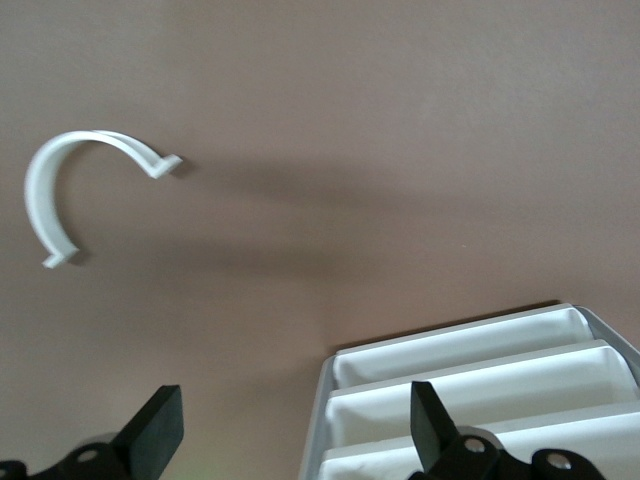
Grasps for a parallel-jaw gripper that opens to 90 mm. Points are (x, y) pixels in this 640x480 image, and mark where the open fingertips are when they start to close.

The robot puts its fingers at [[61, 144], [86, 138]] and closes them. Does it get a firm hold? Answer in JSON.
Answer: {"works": false, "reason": "too_narrow"}

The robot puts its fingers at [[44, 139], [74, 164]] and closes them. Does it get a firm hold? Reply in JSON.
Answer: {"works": true}

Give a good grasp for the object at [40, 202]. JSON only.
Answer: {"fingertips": [[51, 136], [72, 161]]}

